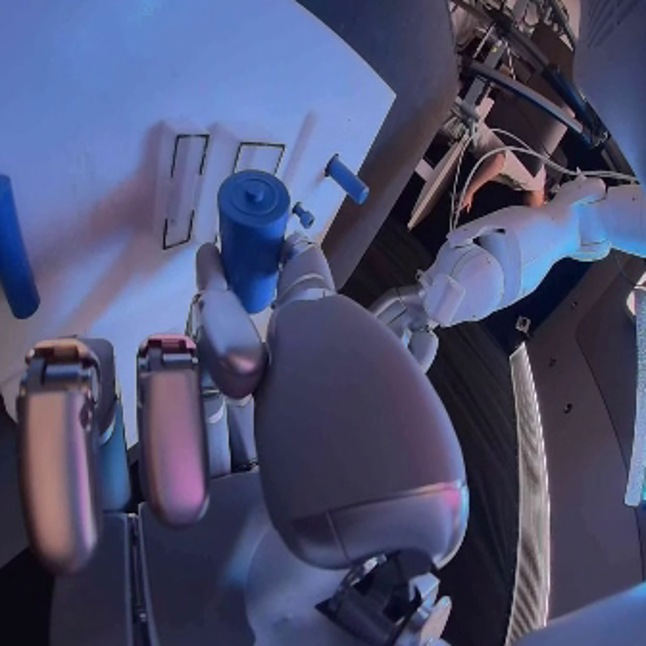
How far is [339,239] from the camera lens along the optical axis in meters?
0.47

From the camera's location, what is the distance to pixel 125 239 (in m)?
0.11

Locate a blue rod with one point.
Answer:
(4,243)

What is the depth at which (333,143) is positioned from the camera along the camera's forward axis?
0.22 metres

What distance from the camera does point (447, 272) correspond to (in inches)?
13.76

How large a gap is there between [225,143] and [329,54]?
0.10m

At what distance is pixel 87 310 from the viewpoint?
0.11m

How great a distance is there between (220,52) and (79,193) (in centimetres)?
8.4

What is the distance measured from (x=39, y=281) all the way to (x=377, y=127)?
344 mm

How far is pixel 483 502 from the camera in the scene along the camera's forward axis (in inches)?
51.01

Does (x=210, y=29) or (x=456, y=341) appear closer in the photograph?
(x=210, y=29)

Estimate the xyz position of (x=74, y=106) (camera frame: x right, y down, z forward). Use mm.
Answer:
(-86, -65, 51)

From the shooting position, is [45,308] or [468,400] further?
[468,400]

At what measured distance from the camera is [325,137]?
20.8 cm

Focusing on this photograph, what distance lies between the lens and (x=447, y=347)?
180.2cm

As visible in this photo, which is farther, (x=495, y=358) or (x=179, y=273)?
(x=495, y=358)

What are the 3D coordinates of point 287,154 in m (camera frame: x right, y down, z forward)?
(-0.024, -0.103, 0.181)
